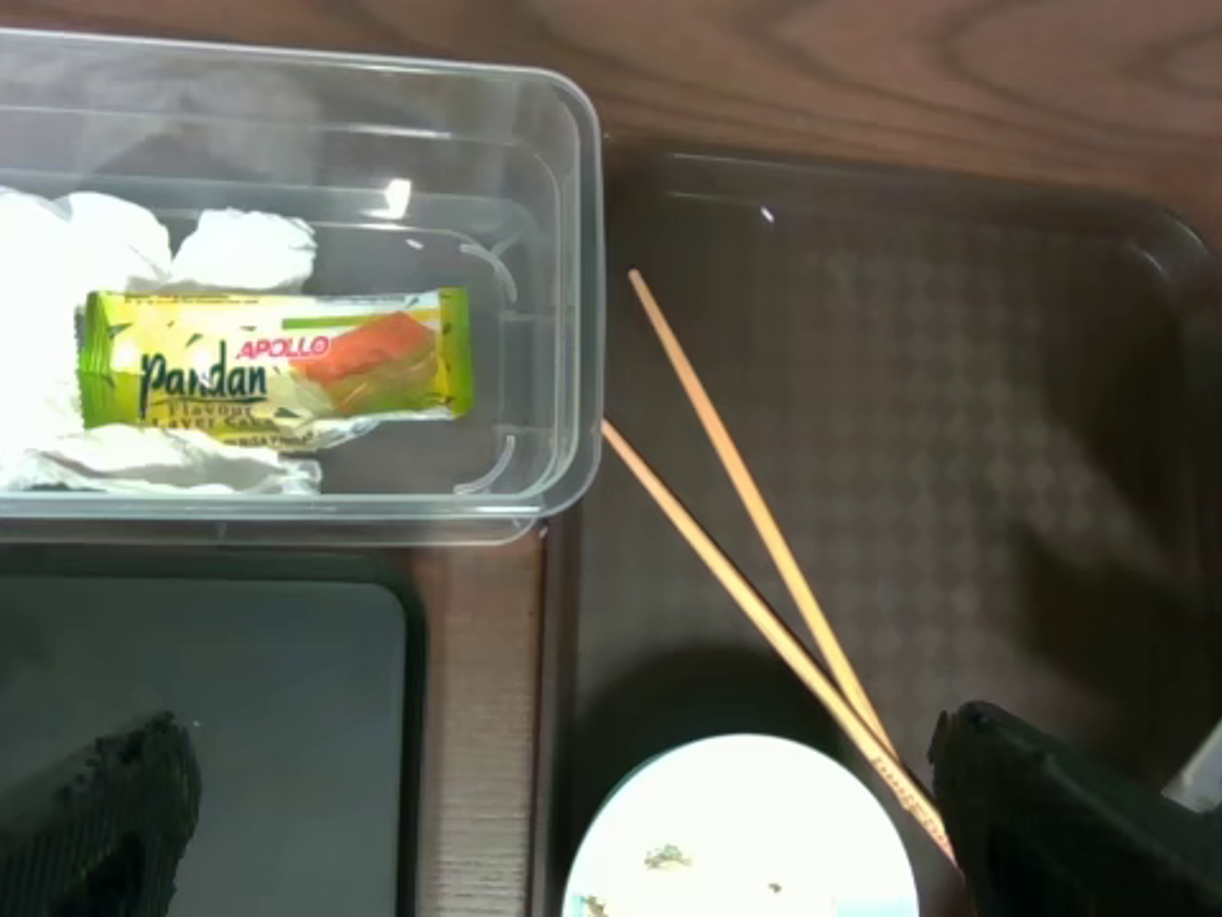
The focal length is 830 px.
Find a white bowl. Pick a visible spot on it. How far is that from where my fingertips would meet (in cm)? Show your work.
Where the fingertips would meet: pixel (549, 752), depth ≈ 9.5 cm
White bowl: pixel (742, 831), depth ≈ 30.4 cm
Ahead = object depth - fingertip depth = 30.4 - 9.5 = 20.9 cm
Right of the fingertips ≈ 6.9 cm
Down from the fingertips ≈ 10.3 cm
Total distance = √(ahead² + right² + down²) = √(20.9² + 6.9² + 10.3²) = 24.3 cm
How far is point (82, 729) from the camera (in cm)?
29.3
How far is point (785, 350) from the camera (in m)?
0.348
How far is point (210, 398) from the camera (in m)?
0.280
